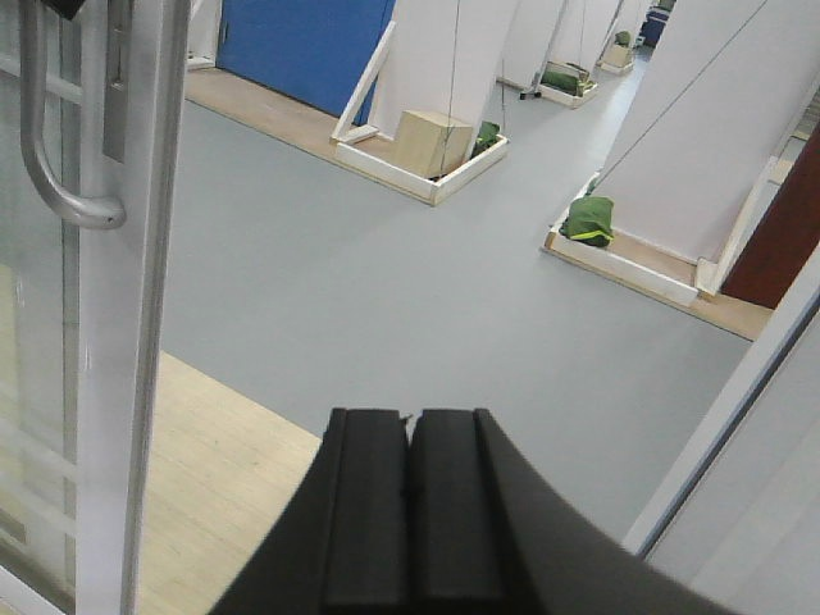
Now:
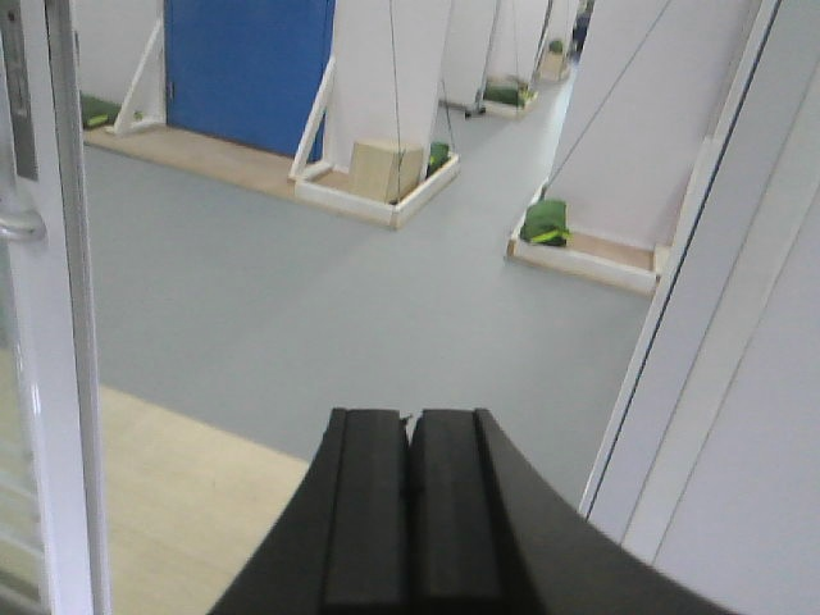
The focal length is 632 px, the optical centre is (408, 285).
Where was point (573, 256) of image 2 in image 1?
[613, 259]
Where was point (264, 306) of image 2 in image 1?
[290, 267]
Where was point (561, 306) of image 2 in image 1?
[594, 309]
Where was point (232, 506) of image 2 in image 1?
[231, 469]
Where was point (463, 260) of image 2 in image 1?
[498, 247]
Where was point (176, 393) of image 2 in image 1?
[190, 344]
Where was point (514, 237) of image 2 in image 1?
[554, 230]
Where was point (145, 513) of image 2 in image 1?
hidden
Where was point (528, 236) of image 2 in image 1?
[569, 232]
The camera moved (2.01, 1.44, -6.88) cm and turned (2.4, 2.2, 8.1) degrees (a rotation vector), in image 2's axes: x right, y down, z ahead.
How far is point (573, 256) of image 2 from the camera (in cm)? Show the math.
Match in image 1: (613, 259)
Lens distortion: small
With the camera's turn undone = (613, 259) rotated by (-2.4, -2.2, -8.1) degrees = (582, 259)
Parallax in x = 582 - 573 = 9 px, too small to triangulate
Estimated depth ≈ 265.0 cm
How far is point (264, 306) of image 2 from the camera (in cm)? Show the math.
Match in image 1: (290, 267)
Lens distortion: small
With the camera's turn undone = (290, 267) rotated by (-2.4, -2.2, -8.1) degrees = (265, 312)
Parallax in y = 312 - 306 = 6 px, too small to triangulate
Estimated depth ≈ 204.2 cm
